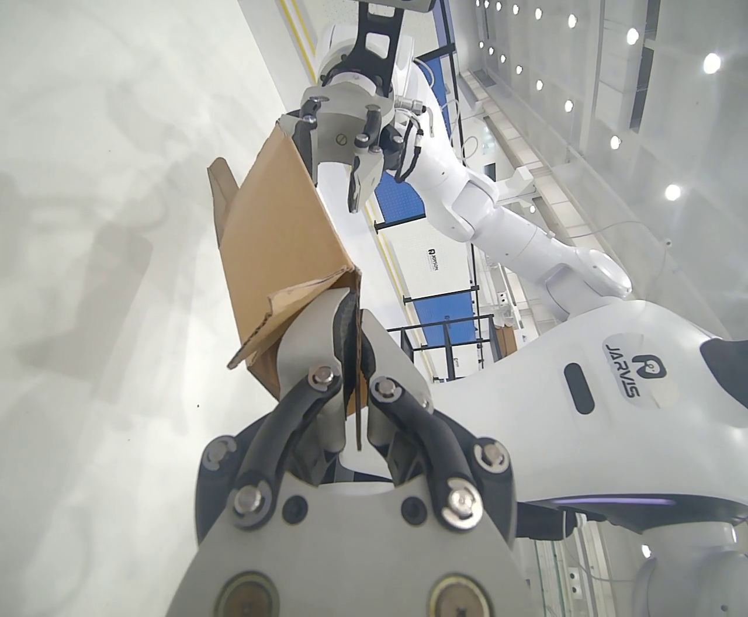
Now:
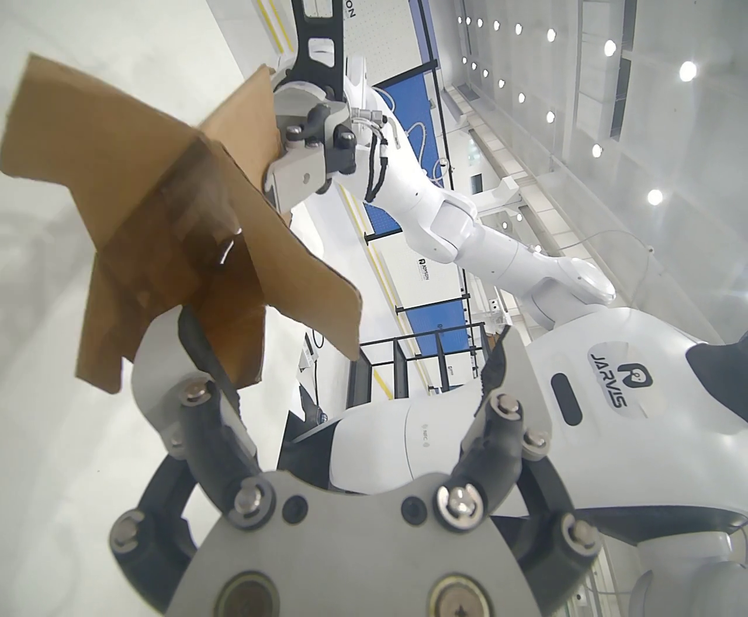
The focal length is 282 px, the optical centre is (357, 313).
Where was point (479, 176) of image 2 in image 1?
[493, 166]
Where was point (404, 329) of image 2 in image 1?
[411, 319]
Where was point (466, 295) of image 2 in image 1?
[475, 287]
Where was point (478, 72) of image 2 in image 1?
[495, 57]
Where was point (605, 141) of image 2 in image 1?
[623, 133]
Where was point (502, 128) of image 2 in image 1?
[519, 116]
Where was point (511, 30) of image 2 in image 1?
[531, 15]
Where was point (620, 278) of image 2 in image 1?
[632, 275]
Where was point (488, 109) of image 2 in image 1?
[505, 96]
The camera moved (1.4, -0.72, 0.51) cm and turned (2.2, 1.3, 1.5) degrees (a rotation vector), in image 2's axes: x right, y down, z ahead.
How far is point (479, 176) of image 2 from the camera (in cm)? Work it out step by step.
Same point in image 1: (493, 166)
Lens distortion: small
With the camera's turn undone = (493, 166) rotated by (-2.2, -1.3, -1.5) degrees = (479, 178)
Disparity in y = 178 - 176 = 2 px, too small to triangulate
Depth by eye: about 549.3 cm
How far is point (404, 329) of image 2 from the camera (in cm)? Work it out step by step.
Same point in image 1: (411, 319)
Lens distortion: small
With the camera's turn undone = (411, 319) rotated by (-2.2, -1.3, -1.5) degrees = (405, 328)
Disparity in x = 405 - 404 = 1 px, too small to triangulate
Depth by eye: about 411.7 cm
